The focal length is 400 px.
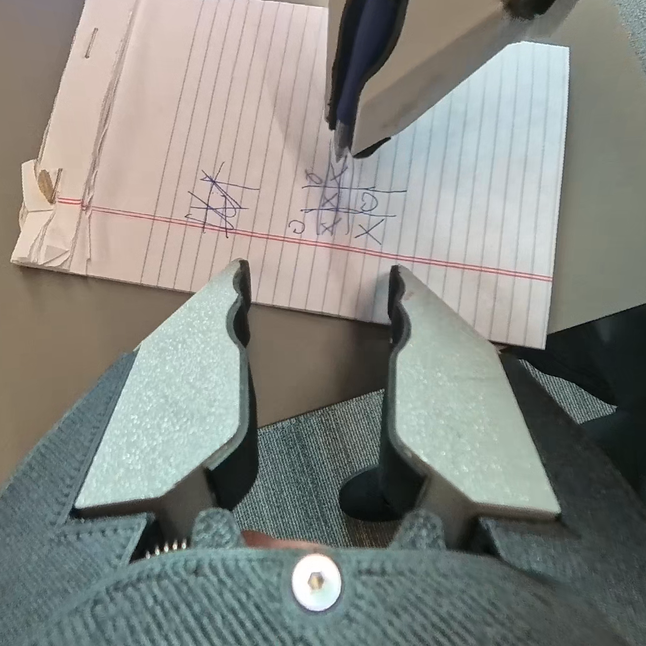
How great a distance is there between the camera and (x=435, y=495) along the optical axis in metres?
0.068

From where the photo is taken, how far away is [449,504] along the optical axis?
0.217 feet

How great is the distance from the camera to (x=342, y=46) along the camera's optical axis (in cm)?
11.6

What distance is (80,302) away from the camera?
0.152 metres

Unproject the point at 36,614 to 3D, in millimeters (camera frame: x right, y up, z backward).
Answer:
(-36, -36, -52)

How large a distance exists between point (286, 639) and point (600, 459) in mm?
58

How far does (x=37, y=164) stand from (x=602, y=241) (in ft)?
0.748

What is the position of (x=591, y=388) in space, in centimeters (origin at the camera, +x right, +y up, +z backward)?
(24.5, -5.8, -36.7)

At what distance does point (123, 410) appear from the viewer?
0.079 meters

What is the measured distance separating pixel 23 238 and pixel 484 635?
18.2 centimetres

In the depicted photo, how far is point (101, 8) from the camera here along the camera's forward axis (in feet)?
0.537

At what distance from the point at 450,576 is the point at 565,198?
0.159 m

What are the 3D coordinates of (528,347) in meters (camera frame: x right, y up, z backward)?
(0.078, -0.009, -0.152)

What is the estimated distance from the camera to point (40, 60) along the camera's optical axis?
16.2 centimetres

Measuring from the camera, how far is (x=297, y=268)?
6.04 inches

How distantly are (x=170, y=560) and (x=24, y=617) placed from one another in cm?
1.9

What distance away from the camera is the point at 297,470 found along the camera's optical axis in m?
0.877
